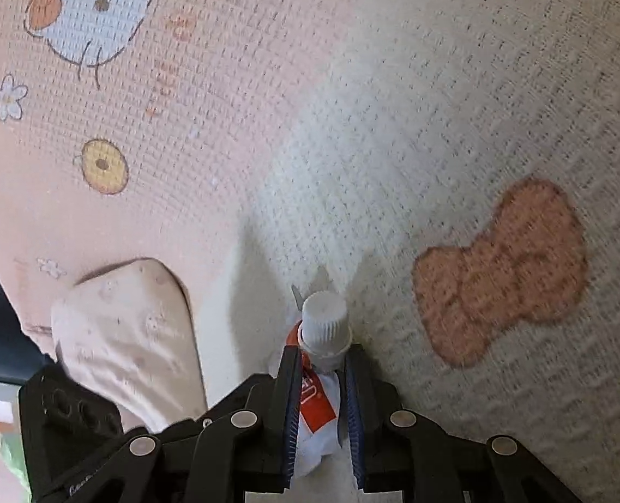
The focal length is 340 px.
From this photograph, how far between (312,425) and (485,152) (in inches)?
4.23

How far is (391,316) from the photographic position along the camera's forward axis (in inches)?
4.30

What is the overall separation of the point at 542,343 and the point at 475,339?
0.020 m

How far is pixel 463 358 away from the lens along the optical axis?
8.2cm

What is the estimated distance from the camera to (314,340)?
0.108 meters

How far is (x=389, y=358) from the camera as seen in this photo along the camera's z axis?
10.8cm

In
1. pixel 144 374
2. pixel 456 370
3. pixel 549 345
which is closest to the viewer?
pixel 549 345

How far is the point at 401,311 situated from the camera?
4.15 inches

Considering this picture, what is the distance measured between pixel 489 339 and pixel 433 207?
43 millimetres

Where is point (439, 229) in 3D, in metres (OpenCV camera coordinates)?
(0.038, -0.007, 0.094)

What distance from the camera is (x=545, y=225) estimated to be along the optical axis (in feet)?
0.213

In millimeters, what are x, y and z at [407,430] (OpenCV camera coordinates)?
(22, 42, 68)

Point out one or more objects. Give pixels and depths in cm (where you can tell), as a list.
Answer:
- white screw cap (325, 317): 10.4 cm
- cloth (483, 61)
- bow (506, 274)

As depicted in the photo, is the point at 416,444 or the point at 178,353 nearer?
the point at 416,444

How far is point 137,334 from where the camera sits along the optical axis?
359mm

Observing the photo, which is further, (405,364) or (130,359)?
(130,359)

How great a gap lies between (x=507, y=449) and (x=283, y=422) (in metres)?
0.055

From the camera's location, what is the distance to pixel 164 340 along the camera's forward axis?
35.5 cm
